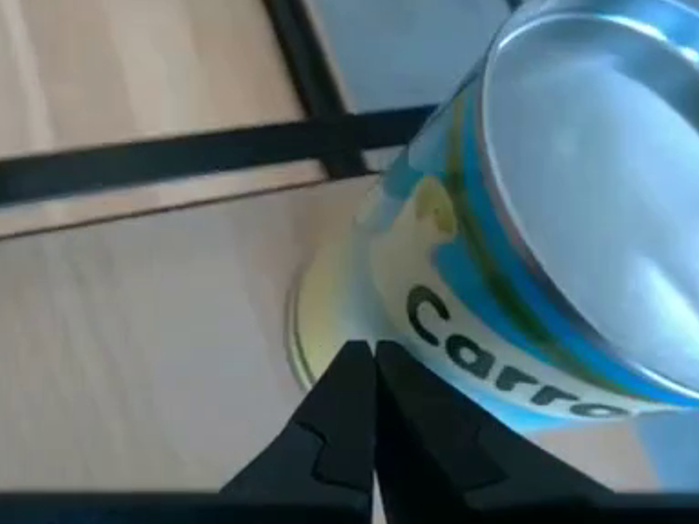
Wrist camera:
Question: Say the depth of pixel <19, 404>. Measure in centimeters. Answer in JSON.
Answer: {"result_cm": 13.2}

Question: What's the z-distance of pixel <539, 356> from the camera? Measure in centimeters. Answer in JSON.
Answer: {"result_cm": 9.1}

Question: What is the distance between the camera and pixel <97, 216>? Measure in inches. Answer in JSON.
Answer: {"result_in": 6.0}

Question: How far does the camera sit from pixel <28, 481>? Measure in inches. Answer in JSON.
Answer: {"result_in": 5.0}

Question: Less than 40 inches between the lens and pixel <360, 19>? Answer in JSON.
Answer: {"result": false}

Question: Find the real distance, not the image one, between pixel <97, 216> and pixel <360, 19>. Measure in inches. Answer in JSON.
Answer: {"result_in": 62.3}

